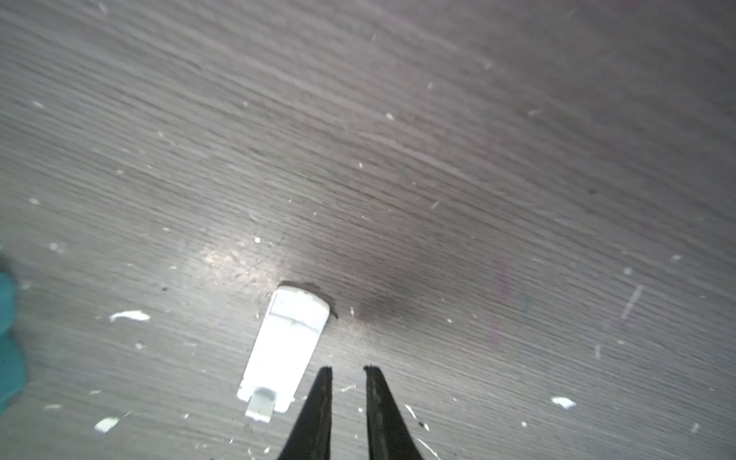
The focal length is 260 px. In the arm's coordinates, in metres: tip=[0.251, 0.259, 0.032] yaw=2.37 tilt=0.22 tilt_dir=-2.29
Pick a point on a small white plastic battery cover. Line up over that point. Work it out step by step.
Small white plastic battery cover: pixel (297, 313)
Going straight down, the gripper lands at: (348, 336)
Error right in the picture ≈ -0.022 m
Error up in the picture ≈ 0.013 m
Picture right, in the arm's axes = (cos(yaw), sin(yaw)) = (cos(2.37), sin(2.37)) = (-0.717, 0.697)
Picture up, in the arm's axes = (-sin(yaw), cos(yaw)) = (-0.697, -0.717)
Move = error right * picture right + error up * picture up = -0.022 * (-0.717, 0.697) + 0.013 * (-0.697, -0.717) = (0.007, -0.025) m
Goal = tip + move = (0.251, 0.259) + (0.007, -0.025) = (0.258, 0.234) m
Length of the move = sqrt(0.007^2 + (-0.025)^2) = 0.026 m
Already lined up (within 0.02 m)? 0.026 >= 0.02, so no
